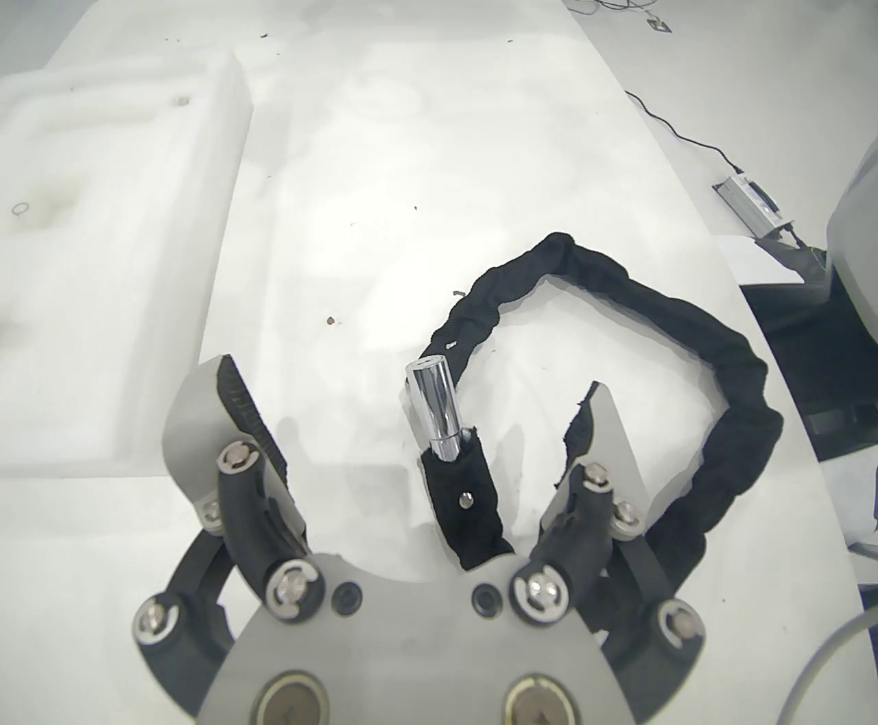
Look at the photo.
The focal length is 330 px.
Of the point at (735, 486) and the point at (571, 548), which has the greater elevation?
the point at (571, 548)
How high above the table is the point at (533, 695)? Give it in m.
0.114 meters
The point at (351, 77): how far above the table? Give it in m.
0.000 meters
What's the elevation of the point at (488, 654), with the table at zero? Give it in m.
0.110 meters
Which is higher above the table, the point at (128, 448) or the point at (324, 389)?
the point at (128, 448)
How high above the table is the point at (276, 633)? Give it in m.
0.107 meters
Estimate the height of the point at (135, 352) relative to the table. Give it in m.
0.038 meters
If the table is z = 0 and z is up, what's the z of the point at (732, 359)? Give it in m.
0.021 meters
